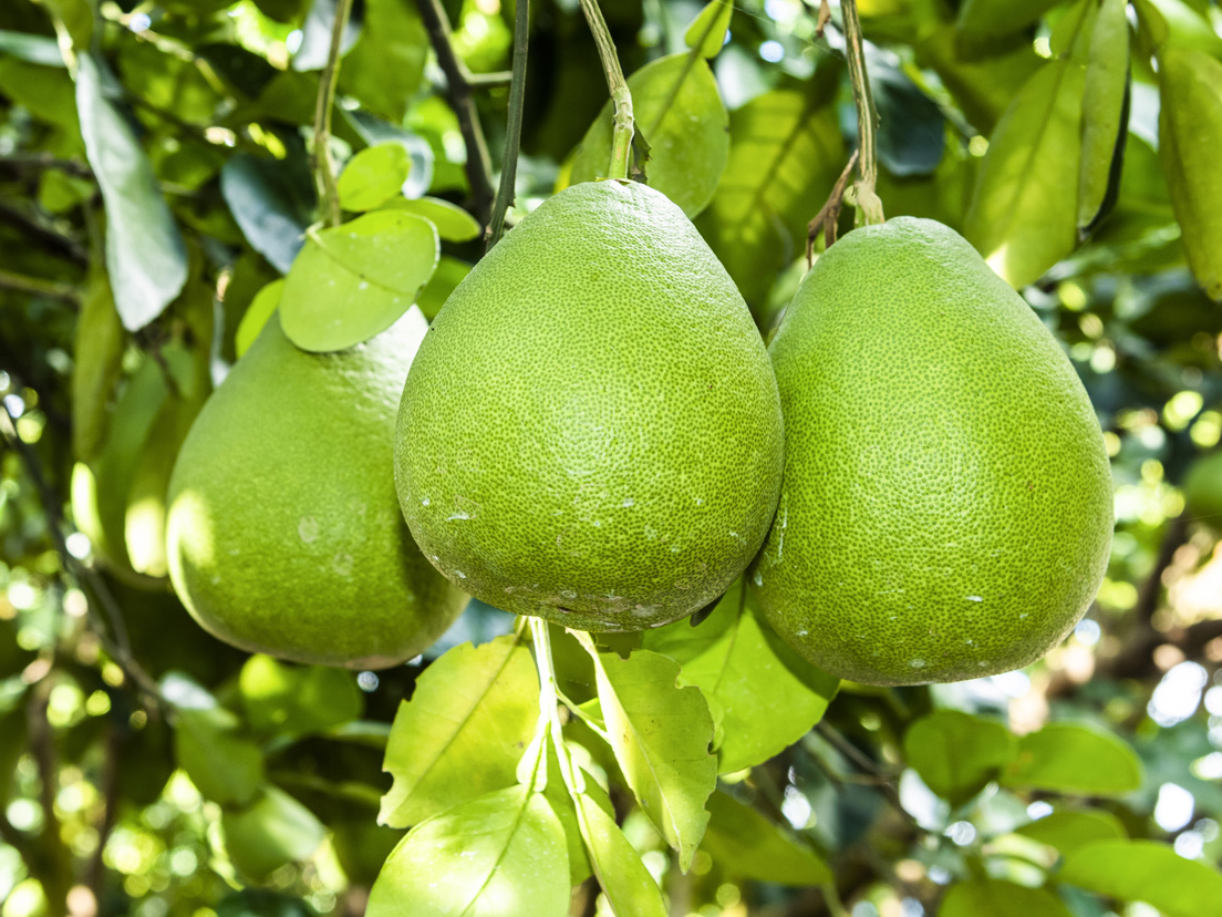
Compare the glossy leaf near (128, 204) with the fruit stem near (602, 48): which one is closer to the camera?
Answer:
the fruit stem
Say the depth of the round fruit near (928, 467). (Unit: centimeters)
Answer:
60.3 cm
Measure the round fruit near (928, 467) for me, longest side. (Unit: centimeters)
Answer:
15.4 cm
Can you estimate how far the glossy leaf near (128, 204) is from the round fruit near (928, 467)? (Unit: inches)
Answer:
15.0 in
